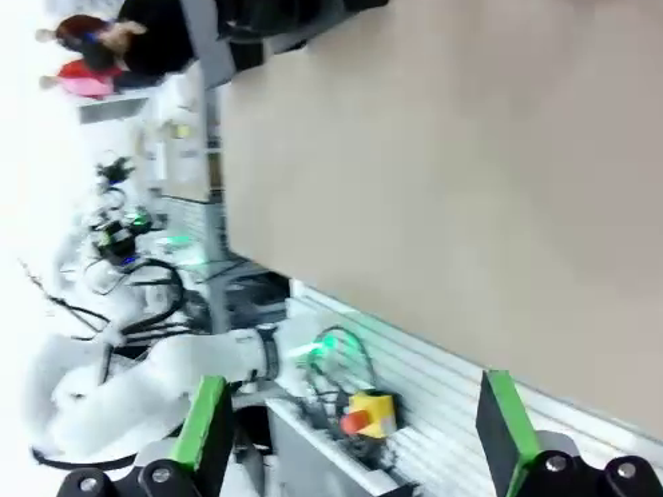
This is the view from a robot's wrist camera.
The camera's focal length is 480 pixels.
1. Work out whether pixel <575, 362> or pixel <59, 14> is the more distant one.
Pixel <59, 14>, it's more distant.
2. Between pixel <441, 207> and pixel <223, 282>, what's the distance?
Looks like 67.4 in.
3. Please report the distance between the lens and pixel <441, 207>.
About 19.6 in from the camera.
4. Camera distance of pixel <10, 198>?
Its depth is about 155.2 in.
